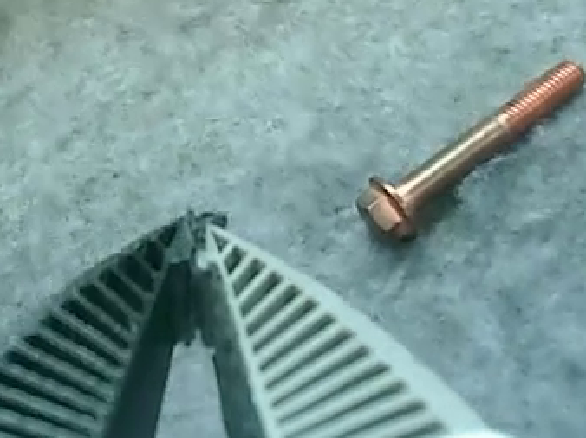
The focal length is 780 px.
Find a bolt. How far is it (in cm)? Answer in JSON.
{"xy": [465, 153], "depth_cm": 22.1}
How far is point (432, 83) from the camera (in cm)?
24.3
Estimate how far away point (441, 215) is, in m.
0.225
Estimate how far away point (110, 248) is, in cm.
24.9
